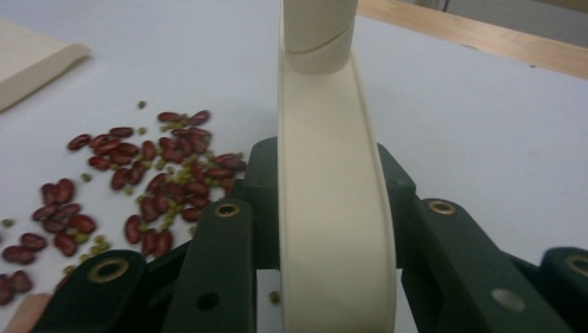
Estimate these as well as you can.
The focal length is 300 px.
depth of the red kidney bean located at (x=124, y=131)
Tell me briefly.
It's roughly 0.197 m from the lens.
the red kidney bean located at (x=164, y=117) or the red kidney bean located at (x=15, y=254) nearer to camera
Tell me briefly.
The red kidney bean located at (x=15, y=254) is nearer the lens.
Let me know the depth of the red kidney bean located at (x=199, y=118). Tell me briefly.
The camera is 0.206 m from the red kidney bean located at (x=199, y=118).
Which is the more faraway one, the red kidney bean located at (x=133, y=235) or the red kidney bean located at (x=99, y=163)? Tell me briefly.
The red kidney bean located at (x=99, y=163) is the farther one.
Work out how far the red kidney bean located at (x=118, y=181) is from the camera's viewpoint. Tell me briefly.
Looks like 0.173 m.
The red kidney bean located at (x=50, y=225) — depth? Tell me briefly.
I'd estimate 0.155 m.
